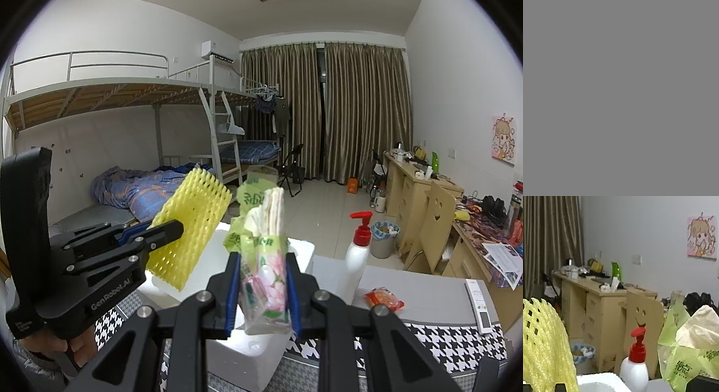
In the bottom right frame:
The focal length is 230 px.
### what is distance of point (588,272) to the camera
approximately 2.53 meters

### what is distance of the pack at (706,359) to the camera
approximately 0.11 meters

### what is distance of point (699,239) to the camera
approximately 1.39 meters

